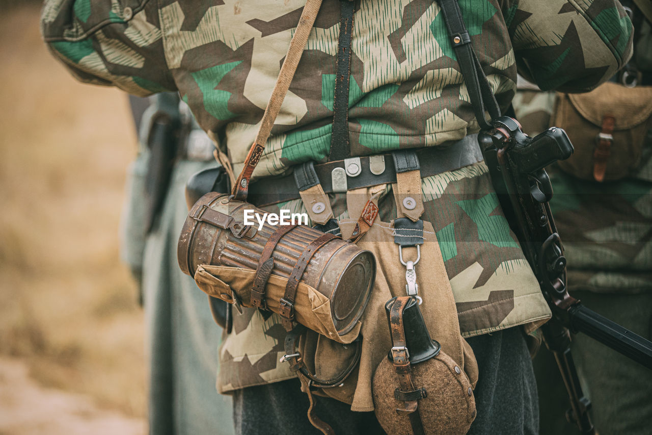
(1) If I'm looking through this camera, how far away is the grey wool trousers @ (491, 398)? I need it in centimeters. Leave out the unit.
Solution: 92.4
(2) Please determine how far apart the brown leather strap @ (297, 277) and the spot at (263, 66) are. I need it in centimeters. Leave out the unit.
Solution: 29.5
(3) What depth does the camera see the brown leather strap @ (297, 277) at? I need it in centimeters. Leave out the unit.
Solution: 83.9
